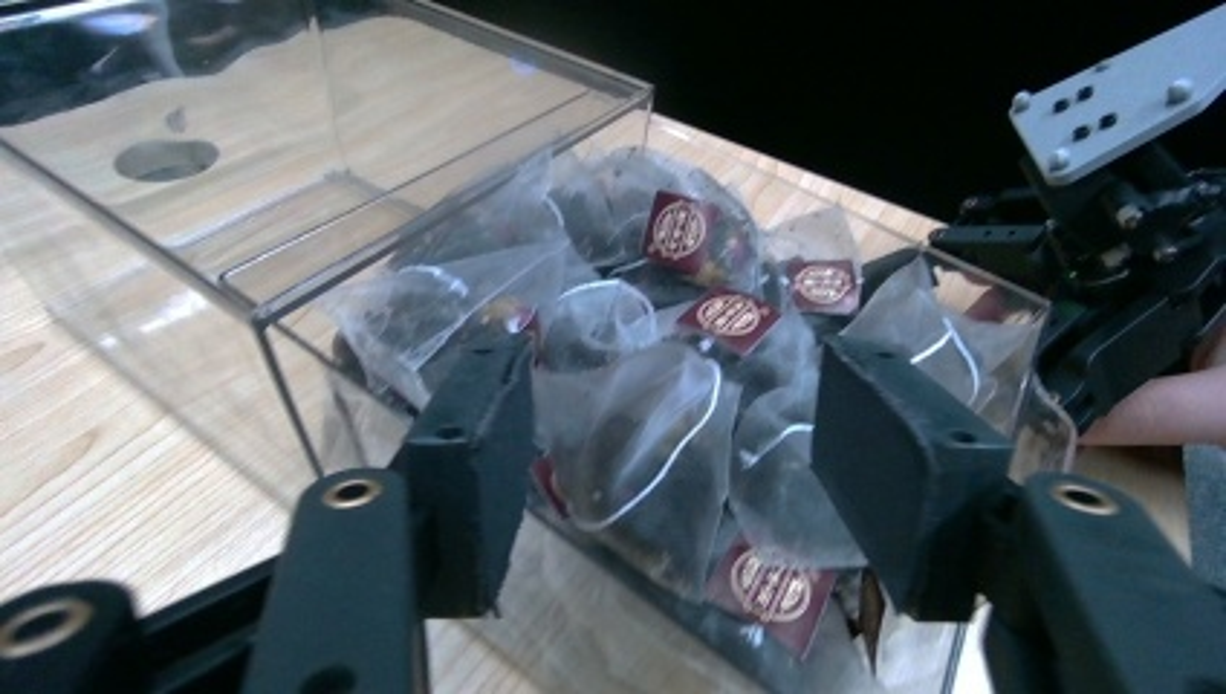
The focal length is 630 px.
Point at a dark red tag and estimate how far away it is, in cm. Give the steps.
Location: (773, 594)
Edges: (713, 578), (819, 616)
Apparent span = √((819 − 713)² + (616 − 578)²) = 113 px
True span ≈ 2.0 cm
Distance from the camera = focal length × true span ÷ apparent span = 630 × 2.0 ÷ 113 = 11.2 cm
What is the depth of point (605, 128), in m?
0.201
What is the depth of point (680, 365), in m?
0.123
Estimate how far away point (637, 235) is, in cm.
18.7
